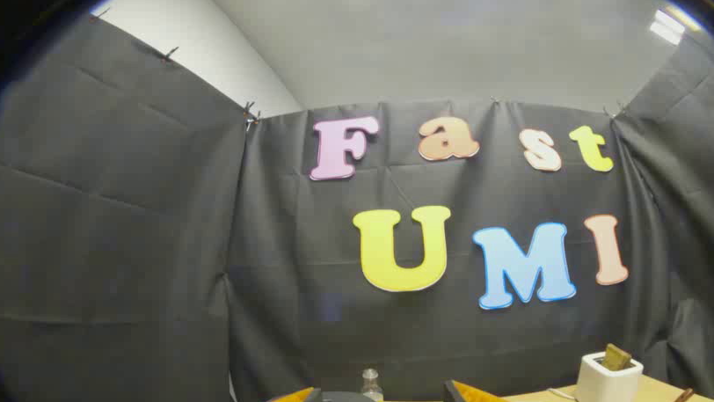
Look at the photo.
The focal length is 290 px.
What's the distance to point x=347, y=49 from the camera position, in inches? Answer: Roughly 87.7 in from the viewpoint.
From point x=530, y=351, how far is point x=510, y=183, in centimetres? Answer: 67.1 cm or so.
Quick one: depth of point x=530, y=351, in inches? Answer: The depth is 25.1 in.
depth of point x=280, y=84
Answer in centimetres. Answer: Around 253.4 cm.
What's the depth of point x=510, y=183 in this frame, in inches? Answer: Roughly 35.8 in from the viewpoint.
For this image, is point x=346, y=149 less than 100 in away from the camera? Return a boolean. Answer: true
